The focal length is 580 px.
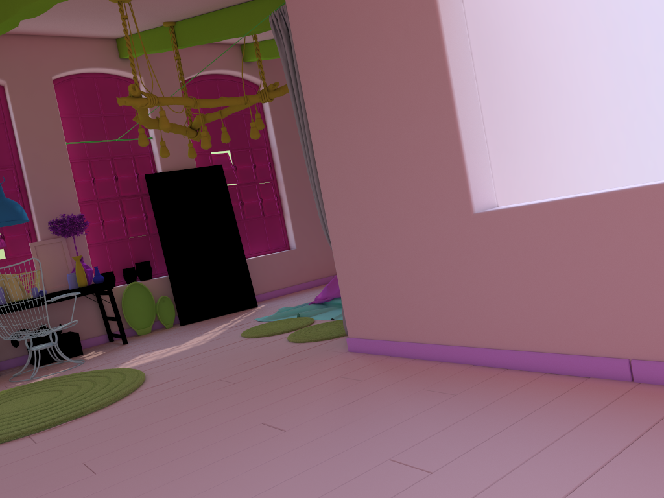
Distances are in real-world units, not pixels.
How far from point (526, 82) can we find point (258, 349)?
10.5ft

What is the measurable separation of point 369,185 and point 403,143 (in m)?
0.44

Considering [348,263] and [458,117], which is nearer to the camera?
[458,117]

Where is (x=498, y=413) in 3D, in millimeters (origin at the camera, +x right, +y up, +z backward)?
(786, -742, -2706)

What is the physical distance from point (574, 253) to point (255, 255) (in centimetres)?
698

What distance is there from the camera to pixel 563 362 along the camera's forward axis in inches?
120

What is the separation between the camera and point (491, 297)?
3.37 meters

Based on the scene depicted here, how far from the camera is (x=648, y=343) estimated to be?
2699 mm

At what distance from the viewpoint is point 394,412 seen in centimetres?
298

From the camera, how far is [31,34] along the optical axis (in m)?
7.41

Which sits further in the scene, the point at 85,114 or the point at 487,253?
the point at 85,114

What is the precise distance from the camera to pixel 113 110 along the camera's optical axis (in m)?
8.22

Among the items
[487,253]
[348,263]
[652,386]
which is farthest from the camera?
[348,263]

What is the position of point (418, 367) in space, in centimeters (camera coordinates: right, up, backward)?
(56, -73, -371)

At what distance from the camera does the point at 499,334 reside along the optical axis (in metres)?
3.37

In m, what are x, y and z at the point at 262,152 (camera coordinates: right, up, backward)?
(-1.17, 1.74, -9.67)

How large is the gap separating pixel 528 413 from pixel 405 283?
144 cm

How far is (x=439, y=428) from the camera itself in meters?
2.66

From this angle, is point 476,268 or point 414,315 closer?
point 476,268

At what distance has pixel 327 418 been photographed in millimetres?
3078

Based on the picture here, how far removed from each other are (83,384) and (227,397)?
70.1 inches

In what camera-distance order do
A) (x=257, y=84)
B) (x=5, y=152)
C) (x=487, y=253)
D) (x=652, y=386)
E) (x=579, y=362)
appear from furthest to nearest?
1. (x=257, y=84)
2. (x=5, y=152)
3. (x=487, y=253)
4. (x=579, y=362)
5. (x=652, y=386)

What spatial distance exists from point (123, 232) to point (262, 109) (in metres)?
3.17
